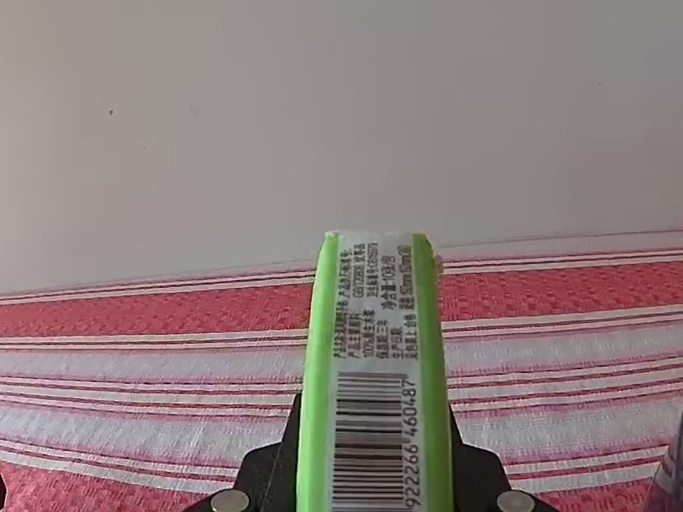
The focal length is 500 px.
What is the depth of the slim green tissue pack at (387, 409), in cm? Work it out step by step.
True size ≈ 2.5 cm
Edges: (300, 409), (449, 409)
Size in the image = 449 − 300 = 149 px
Depth = focal length × true size / size in the image = 500 × 2.5 / 149 = 8.4 cm
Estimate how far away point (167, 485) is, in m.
0.194
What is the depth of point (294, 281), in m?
0.338
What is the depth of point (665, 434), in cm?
18.5
